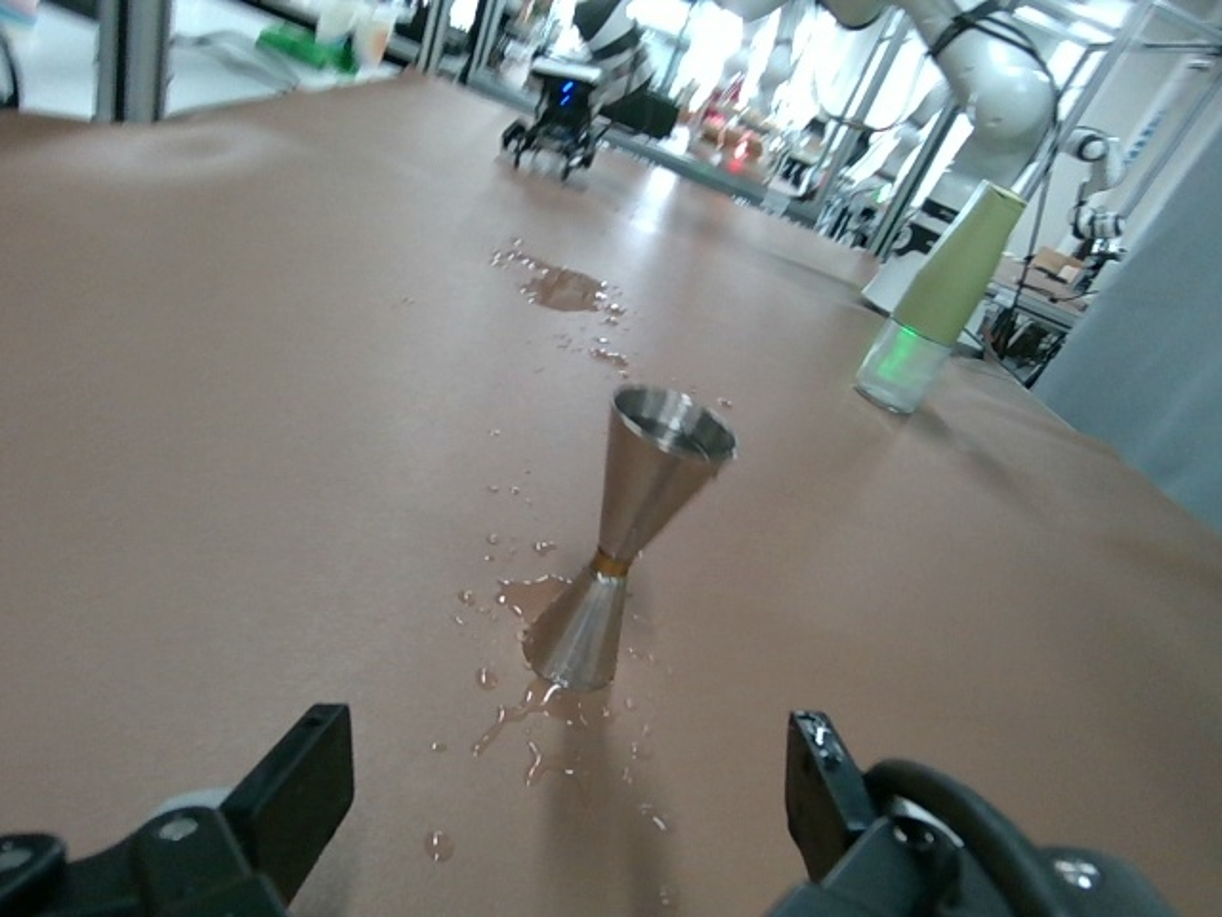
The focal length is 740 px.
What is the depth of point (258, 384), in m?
0.396
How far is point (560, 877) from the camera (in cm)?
23.1
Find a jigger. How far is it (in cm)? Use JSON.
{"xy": [569, 640], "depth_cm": 31.5}
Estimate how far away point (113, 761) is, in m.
0.211
